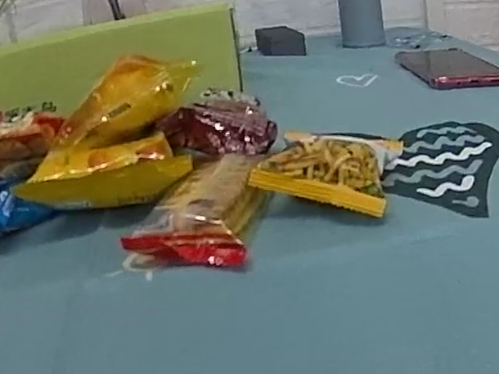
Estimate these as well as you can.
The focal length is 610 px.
camera-relative depth of the green box at 47,73 versus the yellow-topped snack packet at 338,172: closer or farther? farther
The yellow-topped snack packet is where the green box at 47,73 has to end up. Which way does it move, left or right? right
To reach the yellow-topped snack packet in this image, which way should the green box at 47,73 go vertically? down
